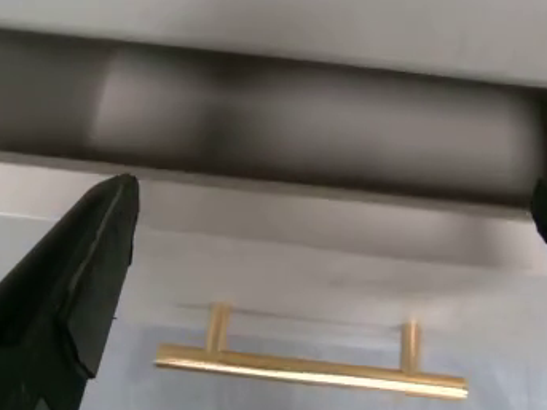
Query: I need to know which is nearer the camera, the spot at pixel (11, 220) or the spot at pixel (171, 299).
Result: spot at pixel (11, 220)
Query: The spot at pixel (125, 337) is how far from the spot at pixel (233, 233), in centimetres?
Result: 55.1
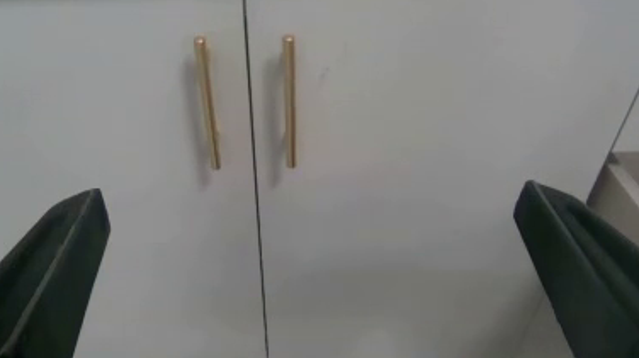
Query: I need to know which is nearer the camera, the spot at pixel (310, 263) or the spot at pixel (45, 85).
Result: spot at pixel (45, 85)
Query: The spot at pixel (45, 85) is how far from the spot at pixel (310, 263), in centimetres?
Result: 38.4
